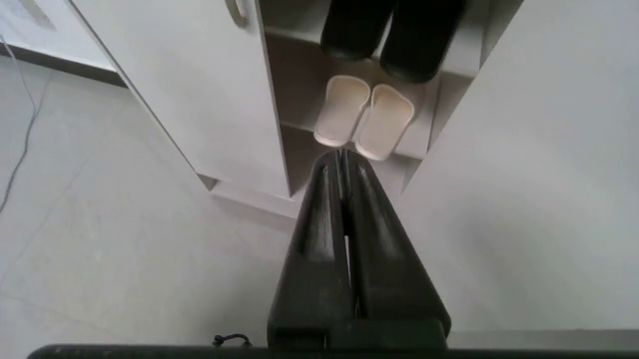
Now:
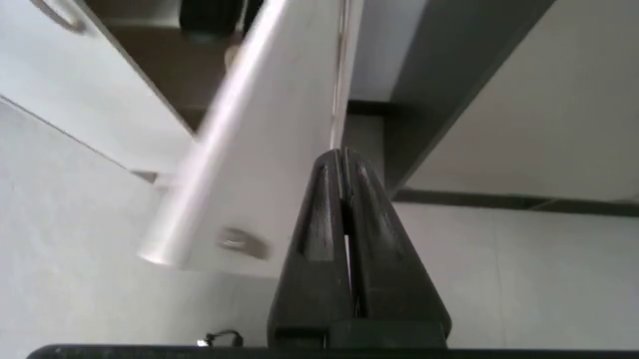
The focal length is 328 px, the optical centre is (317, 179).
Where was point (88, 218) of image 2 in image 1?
[146, 212]
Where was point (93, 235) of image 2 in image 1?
[147, 229]
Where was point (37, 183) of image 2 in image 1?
[108, 170]
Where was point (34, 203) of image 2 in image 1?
[101, 188]
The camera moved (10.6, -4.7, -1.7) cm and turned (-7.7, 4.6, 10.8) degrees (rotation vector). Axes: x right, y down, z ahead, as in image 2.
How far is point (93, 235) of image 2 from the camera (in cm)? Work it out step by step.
Match in image 1: (147, 229)
Lens distortion: small
Corrected for the turn = (147, 229) rotated by (7.7, -4.6, -10.8) degrees = (125, 220)
Shift in x = 125 - 93 = 32 px
Pixels from centre = 125 - 317 = -192 px
Depth = (focal length * move right - pixels from centre * move ahead) / shift = (328 * 10.6 - (-192) * (-1.7)) / 32 = (3476.8 - 326.4) / 32 = 3150.4 / 32 = 98.5 cm
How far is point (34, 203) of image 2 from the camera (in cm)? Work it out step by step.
Match in image 1: (101, 188)
Lens distortion: small
Corrected for the turn = (101, 188) rotated by (7.7, -4.6, -10.8) degrees = (64, 189)
Shift in x = 64 - 34 = 30 px
Pixels from centre = 64 - 317 = -253 px
Depth = (focal length * move right - pixels from centre * move ahead) / shift = (328 * 10.6 - (-253) * (-1.7)) / 30 = (3476.8 - 430.1) / 30 = 3046.7 / 30 = 101.6 cm
